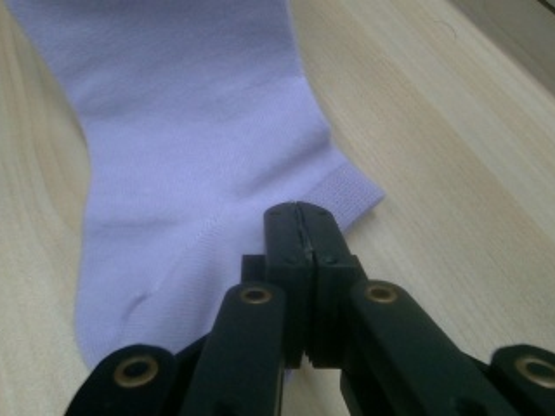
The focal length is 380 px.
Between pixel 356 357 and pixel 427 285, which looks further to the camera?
pixel 427 285

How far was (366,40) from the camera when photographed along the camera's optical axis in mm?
159

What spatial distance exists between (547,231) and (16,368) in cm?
17.3

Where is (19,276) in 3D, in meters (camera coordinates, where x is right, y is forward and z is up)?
(-0.087, 0.122, -0.023)

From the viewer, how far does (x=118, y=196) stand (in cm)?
11.9

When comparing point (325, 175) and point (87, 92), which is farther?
point (87, 92)

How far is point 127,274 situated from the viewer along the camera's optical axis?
10.3 centimetres

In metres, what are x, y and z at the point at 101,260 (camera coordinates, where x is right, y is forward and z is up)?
(-0.053, 0.111, -0.016)

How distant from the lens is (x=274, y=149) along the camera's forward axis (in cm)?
11.9

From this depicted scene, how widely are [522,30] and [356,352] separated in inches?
6.33

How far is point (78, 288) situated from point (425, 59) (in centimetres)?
15.5

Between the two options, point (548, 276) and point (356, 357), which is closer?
point (356, 357)

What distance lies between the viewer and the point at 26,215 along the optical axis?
5.15 inches

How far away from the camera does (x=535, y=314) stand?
11.5 centimetres

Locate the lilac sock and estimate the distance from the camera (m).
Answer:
[188,130], 0.133 m

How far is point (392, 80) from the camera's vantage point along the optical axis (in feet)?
0.49

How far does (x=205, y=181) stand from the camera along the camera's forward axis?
0.389 feet

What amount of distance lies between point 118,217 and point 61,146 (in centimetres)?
5.3
